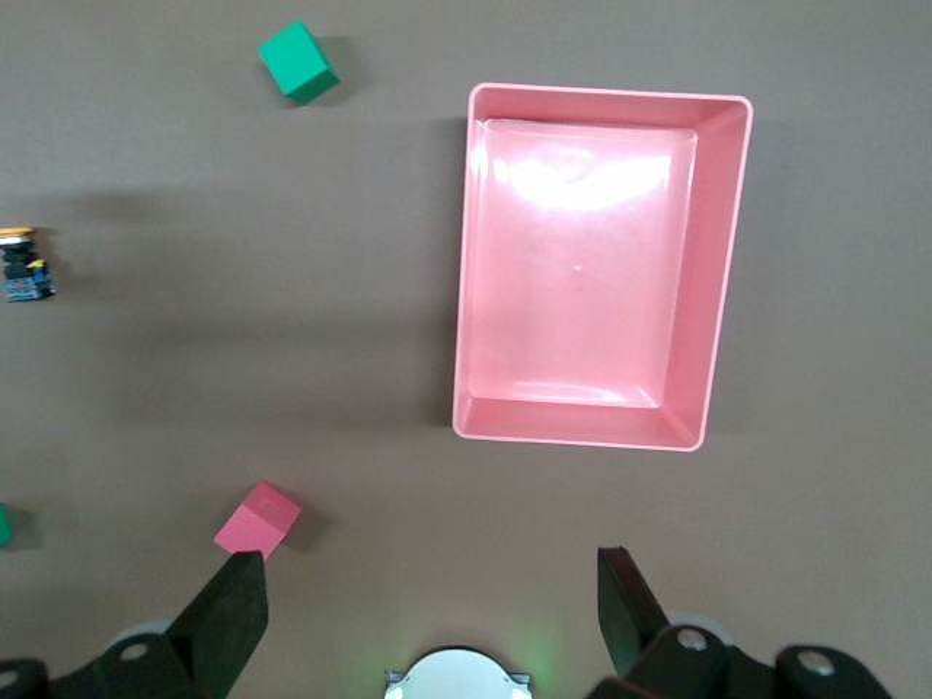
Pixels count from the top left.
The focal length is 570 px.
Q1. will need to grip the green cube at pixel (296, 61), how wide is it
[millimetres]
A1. That'd be about 51 mm.

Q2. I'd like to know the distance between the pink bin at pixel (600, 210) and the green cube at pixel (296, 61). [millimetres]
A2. Just about 331 mm.

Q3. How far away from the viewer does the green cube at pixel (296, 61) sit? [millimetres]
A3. About 524 mm.

